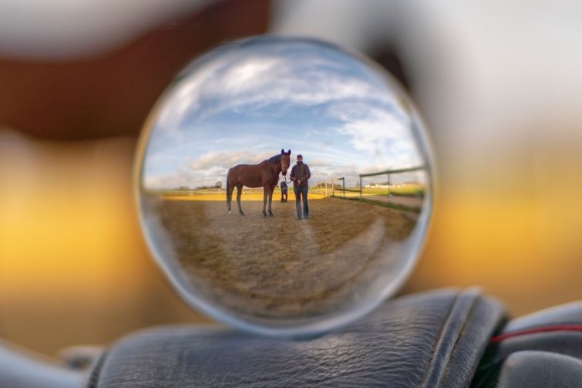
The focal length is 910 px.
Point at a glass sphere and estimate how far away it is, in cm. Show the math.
Position in the image: (282, 198)
Endpoints: (215, 50), (354, 318)
Span in pixels = √((354 − 215)² + (318 − 50)²) = 302 px
Physical span ≈ 8.0 cm
Depth = focal length × physical span ÷ span in pixels = 910 × 8.0 ÷ 302 = 24.1 cm
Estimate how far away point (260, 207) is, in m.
0.236
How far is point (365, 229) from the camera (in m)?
0.241
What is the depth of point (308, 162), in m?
0.233
